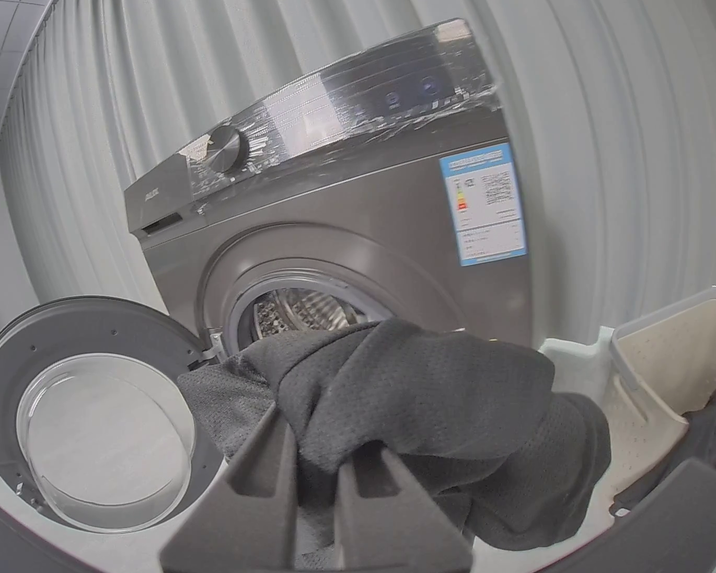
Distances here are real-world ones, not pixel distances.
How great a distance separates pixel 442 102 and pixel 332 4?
0.768 meters

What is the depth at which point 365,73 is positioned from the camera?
8.51 inches

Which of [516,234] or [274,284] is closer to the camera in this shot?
[516,234]

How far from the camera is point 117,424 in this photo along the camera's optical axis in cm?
31.5

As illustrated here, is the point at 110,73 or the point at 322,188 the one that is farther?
the point at 110,73

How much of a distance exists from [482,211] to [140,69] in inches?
54.86

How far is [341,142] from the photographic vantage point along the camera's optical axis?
0.805 feet

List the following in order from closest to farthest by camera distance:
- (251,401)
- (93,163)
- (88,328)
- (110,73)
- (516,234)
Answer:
1. (251,401)
2. (516,234)
3. (88,328)
4. (110,73)
5. (93,163)

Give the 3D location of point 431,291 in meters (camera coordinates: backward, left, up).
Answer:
(-0.303, -0.082, -0.007)

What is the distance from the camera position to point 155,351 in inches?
14.10

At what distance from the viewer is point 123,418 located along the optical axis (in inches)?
12.63

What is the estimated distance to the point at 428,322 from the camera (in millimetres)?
324

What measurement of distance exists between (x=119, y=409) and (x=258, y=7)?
115.0 centimetres

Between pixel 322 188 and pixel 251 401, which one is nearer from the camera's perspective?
pixel 251 401

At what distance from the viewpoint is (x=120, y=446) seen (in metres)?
0.316

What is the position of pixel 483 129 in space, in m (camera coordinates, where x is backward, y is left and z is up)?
(-0.216, -0.120, 0.137)

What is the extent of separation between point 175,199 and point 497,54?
87.1cm

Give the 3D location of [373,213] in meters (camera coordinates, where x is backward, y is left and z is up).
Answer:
(-0.277, -0.018, 0.075)

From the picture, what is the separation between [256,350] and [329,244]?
0.228m

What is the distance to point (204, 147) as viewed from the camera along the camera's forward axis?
0.289m

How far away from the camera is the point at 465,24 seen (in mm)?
177

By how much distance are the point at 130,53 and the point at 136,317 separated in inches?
50.77

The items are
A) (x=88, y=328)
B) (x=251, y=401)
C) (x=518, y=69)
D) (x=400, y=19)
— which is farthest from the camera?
(x=518, y=69)
